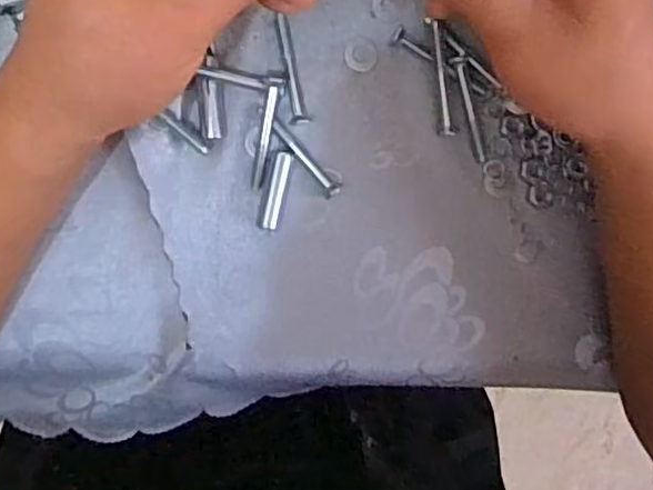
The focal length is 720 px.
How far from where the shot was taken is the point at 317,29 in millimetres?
354

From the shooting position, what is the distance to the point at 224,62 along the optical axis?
1.149 ft

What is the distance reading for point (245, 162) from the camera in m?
0.358

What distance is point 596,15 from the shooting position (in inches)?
10.24

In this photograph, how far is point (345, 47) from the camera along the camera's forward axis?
0.356 metres

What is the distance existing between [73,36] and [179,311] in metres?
0.153

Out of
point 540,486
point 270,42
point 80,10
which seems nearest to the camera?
point 80,10

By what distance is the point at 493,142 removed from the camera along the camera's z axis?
1.203 ft

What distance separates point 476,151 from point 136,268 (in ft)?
0.596

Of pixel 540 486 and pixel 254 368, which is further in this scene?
pixel 540 486

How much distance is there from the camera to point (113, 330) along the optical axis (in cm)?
36.5

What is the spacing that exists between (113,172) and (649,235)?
0.251 m

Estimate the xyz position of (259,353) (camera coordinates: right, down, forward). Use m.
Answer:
(-0.034, 0.056, 0.373)

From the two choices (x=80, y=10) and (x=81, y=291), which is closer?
(x=80, y=10)

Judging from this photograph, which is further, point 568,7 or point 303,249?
point 303,249

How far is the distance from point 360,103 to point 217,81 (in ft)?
0.235

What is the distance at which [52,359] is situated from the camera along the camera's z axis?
0.366 metres

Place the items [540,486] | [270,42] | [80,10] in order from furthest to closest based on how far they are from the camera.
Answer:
[540,486]
[270,42]
[80,10]

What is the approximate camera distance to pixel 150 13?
0.827ft

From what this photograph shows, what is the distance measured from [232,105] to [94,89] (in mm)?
101

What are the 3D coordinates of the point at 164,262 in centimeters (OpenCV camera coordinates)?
(-7.9, 0.9, 35.9)

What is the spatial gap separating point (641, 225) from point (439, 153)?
10.4cm

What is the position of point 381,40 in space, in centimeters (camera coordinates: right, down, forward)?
(2.8, -10.3, 35.8)
